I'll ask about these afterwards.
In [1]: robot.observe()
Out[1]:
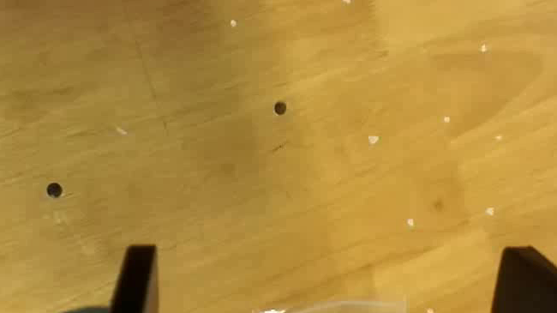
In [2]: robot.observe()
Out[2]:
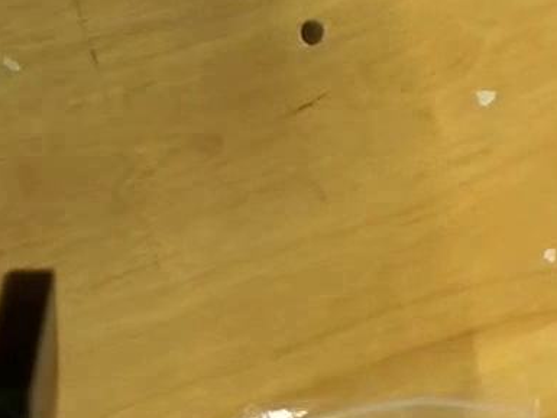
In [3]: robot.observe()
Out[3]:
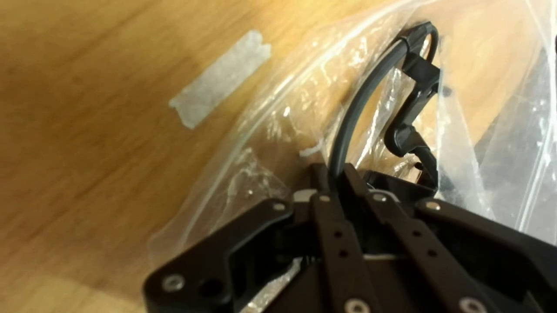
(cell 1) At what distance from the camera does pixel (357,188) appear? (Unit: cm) 46.1 centimeters
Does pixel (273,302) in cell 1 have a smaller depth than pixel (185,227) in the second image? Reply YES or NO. NO
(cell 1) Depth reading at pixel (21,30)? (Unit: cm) 37.2 centimeters
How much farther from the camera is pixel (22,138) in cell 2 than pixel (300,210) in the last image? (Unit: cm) 23.4 centimeters
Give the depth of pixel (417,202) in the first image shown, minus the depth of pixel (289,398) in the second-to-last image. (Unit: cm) 7.3 centimeters
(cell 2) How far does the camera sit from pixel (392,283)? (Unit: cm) 41.4 centimeters
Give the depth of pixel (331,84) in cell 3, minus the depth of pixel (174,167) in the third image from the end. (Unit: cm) -26.2 centimeters
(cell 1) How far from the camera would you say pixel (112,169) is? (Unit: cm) 39.6 centimeters
